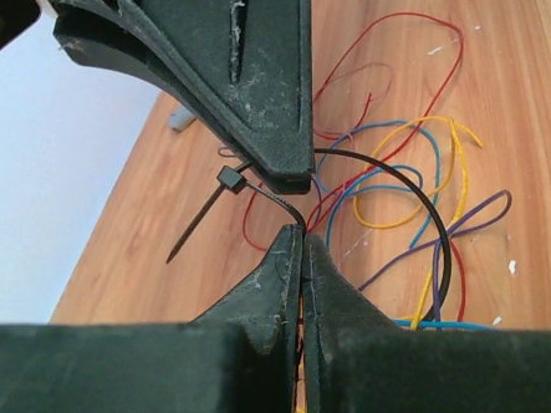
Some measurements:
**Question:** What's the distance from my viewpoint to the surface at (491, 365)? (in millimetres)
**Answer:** 33 mm

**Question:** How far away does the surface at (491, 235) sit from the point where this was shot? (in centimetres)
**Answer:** 23.6 cm

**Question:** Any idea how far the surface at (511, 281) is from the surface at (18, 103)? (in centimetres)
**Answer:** 68.0 cm

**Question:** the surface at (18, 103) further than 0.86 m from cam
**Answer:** no

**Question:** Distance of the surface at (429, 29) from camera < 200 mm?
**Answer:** no

